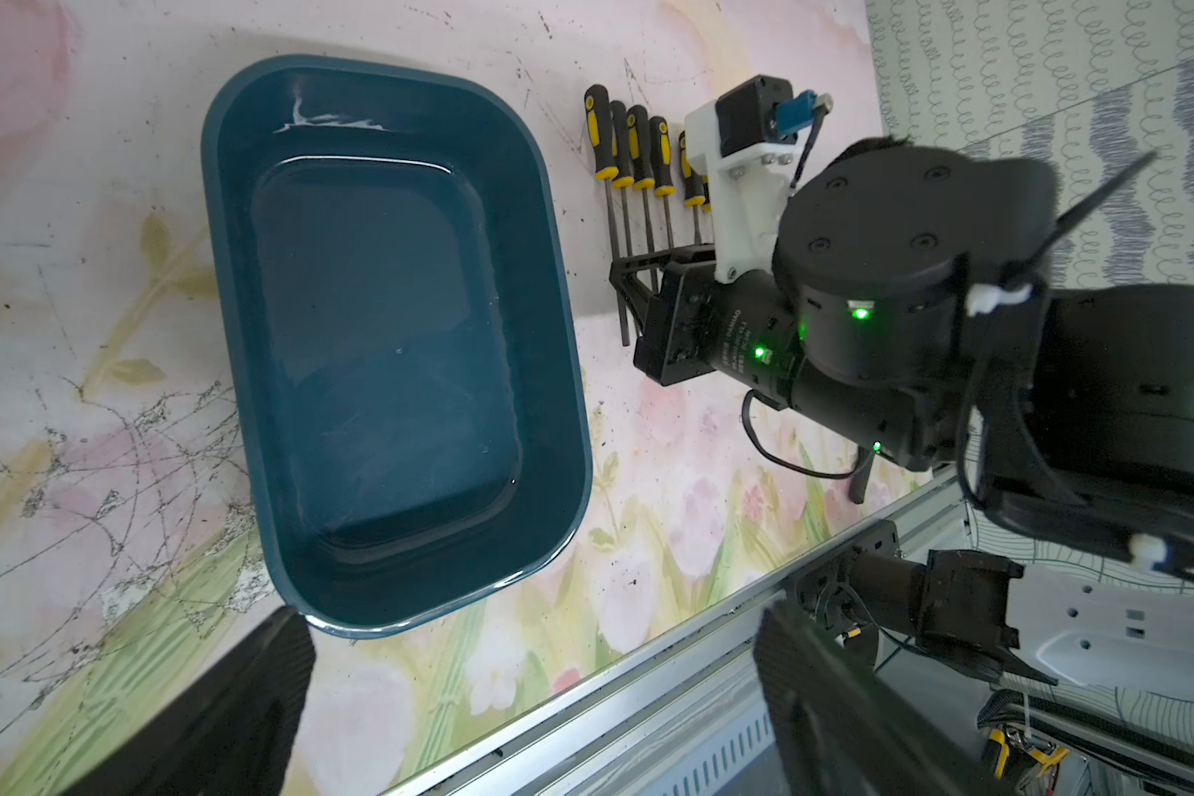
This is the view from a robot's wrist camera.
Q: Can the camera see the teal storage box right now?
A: yes
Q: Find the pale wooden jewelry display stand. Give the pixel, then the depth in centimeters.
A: no pale wooden jewelry display stand visible
